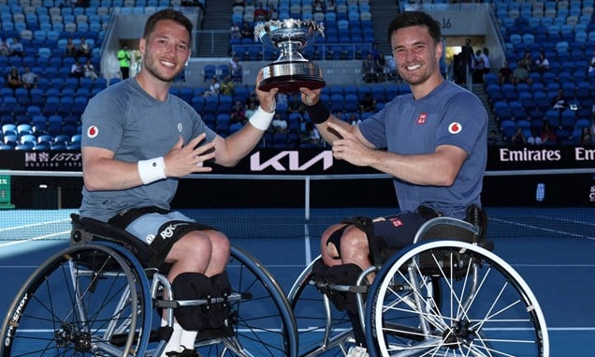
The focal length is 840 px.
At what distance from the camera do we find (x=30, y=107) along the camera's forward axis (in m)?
21.4

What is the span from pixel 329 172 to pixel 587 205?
5.46 m

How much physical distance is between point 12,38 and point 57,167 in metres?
9.11

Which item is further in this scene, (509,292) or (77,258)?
(509,292)

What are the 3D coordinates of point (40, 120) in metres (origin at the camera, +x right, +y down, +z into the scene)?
(-6.35, -1.44, 20.81)

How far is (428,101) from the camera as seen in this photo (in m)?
3.80

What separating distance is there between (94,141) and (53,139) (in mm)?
17310

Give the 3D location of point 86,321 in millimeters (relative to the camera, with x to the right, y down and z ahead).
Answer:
(-819, 556, 3258)

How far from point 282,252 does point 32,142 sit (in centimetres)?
1192

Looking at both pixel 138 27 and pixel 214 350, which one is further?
pixel 138 27

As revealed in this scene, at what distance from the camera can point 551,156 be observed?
1743 cm

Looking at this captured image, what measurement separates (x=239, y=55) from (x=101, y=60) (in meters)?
4.17

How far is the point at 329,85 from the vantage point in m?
22.6

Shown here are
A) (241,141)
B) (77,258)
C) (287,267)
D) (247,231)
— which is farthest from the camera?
(247,231)

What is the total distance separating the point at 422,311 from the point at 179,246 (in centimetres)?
101

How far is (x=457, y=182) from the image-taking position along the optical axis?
3.69 metres

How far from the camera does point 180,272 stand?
3382mm

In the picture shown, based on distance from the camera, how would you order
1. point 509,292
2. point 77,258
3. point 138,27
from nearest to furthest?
point 77,258 < point 509,292 < point 138,27

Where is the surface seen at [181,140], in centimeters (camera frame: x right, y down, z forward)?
(-47, -16, 343)

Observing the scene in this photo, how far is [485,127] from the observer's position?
12.0ft

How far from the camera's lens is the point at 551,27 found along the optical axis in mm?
26111

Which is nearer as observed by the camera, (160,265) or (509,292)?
(160,265)

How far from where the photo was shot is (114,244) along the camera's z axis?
332cm
